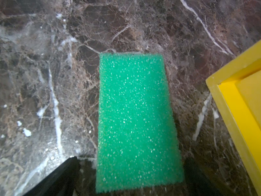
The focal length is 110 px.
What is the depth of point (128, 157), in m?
0.10
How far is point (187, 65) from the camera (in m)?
0.14
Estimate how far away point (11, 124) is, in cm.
10.4
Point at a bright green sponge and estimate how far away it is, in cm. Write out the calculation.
Position in the image: (135, 110)
Edge pixels: (98, 123), (174, 123)
Size in the image = 174 − 98 = 76 px
Real size ≈ 8.1 cm
Depth = focal length × real size / size in the image = 110 × 8.1 / 76 = 11.7 cm
